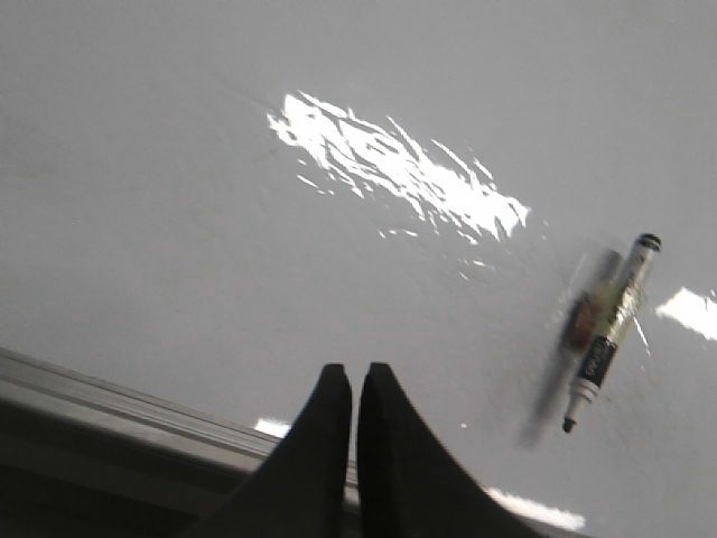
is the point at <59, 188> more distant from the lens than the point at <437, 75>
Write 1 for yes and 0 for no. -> 0
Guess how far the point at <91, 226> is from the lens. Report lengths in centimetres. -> 25.1 centimetres
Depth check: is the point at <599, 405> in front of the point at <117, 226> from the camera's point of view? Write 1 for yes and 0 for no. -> 0
